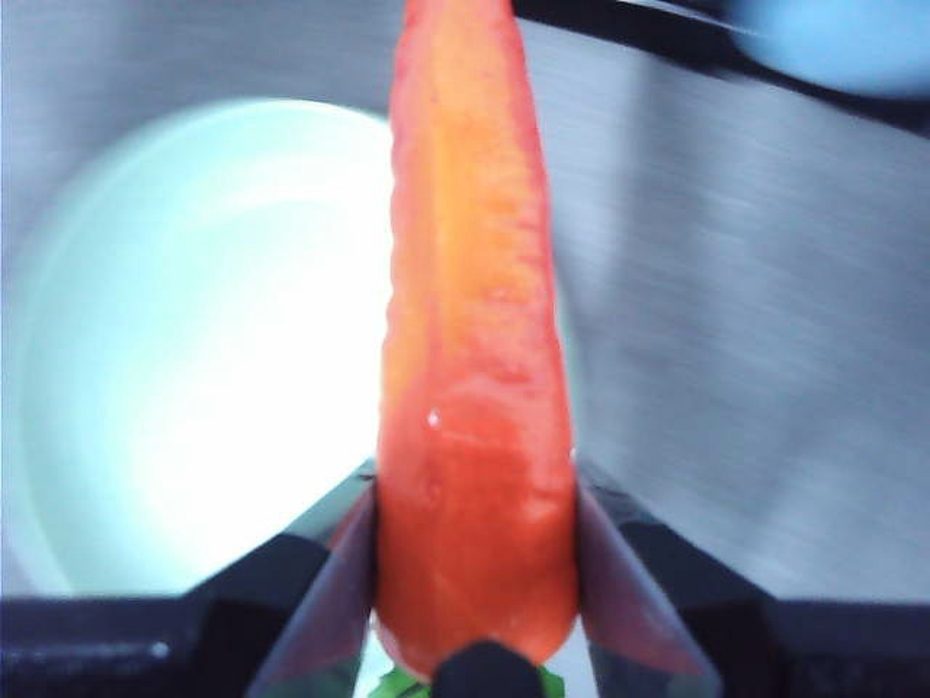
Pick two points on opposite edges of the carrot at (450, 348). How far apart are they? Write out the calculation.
Physical size ≈ 3.1 cm
Edge pixels: (383, 350), (559, 347)
Size in the image = sqrt((559 - 383)^2 + (350 - 347)^2) = 176 px
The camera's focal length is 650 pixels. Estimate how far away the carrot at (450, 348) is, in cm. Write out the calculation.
Distance from the camera = focal length * physical size / size in the image = 650 * 3.1 / 176 = 11.4 cm
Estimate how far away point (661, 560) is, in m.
0.091
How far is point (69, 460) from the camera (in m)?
0.246
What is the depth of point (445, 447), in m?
0.101
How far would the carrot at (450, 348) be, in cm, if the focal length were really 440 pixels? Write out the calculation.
Distance from the camera = focal length * physical size / size in the image = 440 * 3.1 / 176 = 7.8 cm
